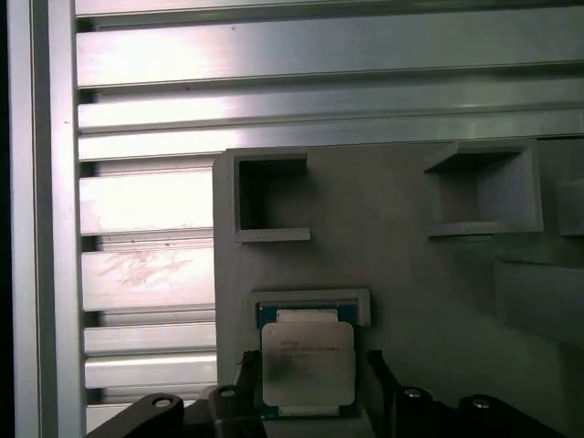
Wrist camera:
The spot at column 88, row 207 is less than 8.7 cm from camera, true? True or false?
false
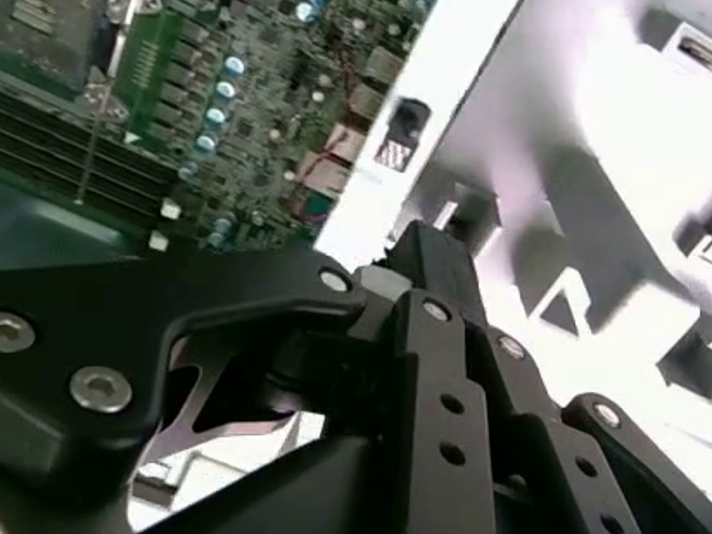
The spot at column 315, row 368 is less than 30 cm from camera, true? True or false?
true
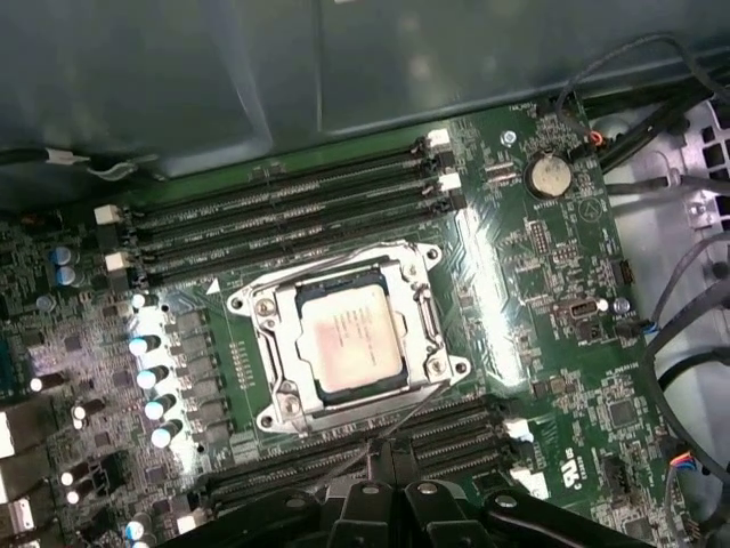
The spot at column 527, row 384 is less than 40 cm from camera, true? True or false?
true
